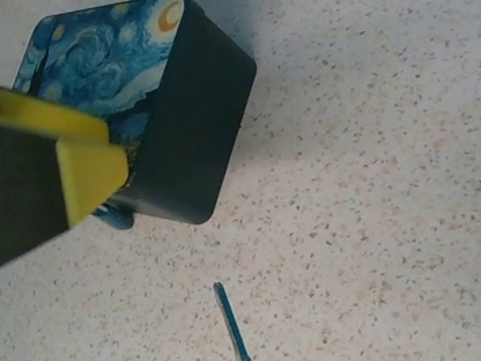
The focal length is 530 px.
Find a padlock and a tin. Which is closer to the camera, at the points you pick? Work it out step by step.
Padlock: pixel (110, 217), depth ≈ 38.7 cm
Tin: pixel (187, 118), depth ≈ 31.8 cm
Depths: 31.8 < 38.7
Closer: tin
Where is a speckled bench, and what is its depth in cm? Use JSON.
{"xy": [477, 172], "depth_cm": 26.3}
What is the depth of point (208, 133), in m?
0.337
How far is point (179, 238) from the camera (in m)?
0.367
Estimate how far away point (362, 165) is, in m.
0.301
